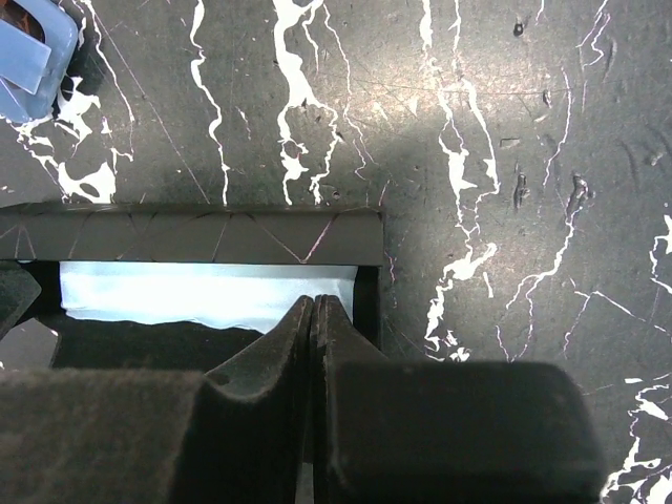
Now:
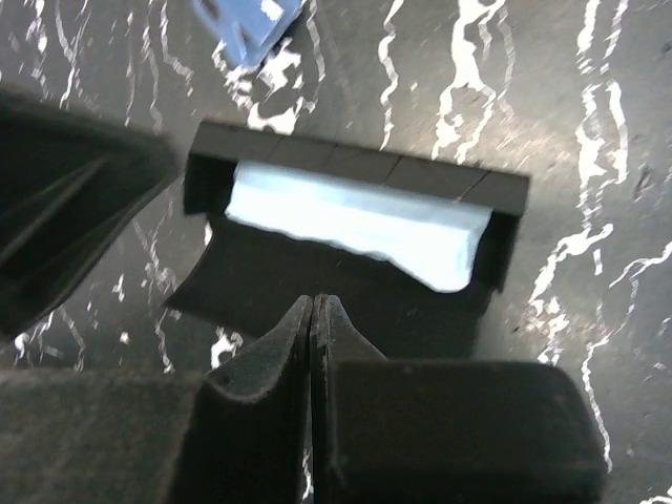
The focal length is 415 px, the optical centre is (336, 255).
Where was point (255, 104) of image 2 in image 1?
[61, 162]
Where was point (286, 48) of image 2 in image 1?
[78, 88]
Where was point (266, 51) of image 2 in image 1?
[52, 96]
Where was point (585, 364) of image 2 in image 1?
hidden
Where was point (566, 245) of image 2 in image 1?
[452, 271]
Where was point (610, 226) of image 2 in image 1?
[493, 245]
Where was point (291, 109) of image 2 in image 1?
[106, 164]
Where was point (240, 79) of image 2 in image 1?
[35, 131]
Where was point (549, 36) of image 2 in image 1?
[385, 32]
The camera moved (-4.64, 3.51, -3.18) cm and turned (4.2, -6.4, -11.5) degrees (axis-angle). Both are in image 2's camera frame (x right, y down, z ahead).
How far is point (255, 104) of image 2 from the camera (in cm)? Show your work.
In image 1: (61, 162)
Lens distortion: small
Without the rotation = (61, 162) rotated by (-4.2, 6.4, 11.5) degrees = (146, 154)
Parallax in x = 146 − 255 = -109 px
Pixels from centre = 146 − 336 = -190 px
Depth = (focal length × move right − pixels from centre × move ahead) ÷ parallax = (415 × (-4.64) − (-190) × (-3.18)) ÷ (-109) = (-1925.6 − 604.2) ÷ (-109) = -2529.8 ÷ (-109) = 23.2 cm
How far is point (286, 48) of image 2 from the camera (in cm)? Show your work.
In image 1: (78, 88)
Lens distortion: small
Without the rotation = (78, 88) rotated by (-4.2, 6.4, 11.5) degrees = (176, 91)
Parallax in x = 176 − 286 = -110 px
Pixels from centre = 176 − 336 = -160 px
Depth = (focal length × move right − pixels from centre × move ahead) ÷ parallax = (415 × (-4.64) − (-160) × (-3.18)) ÷ (-110) = (-1925.6 − 508.8) ÷ (-110) = -2434.4 ÷ (-110) = 22.1 cm
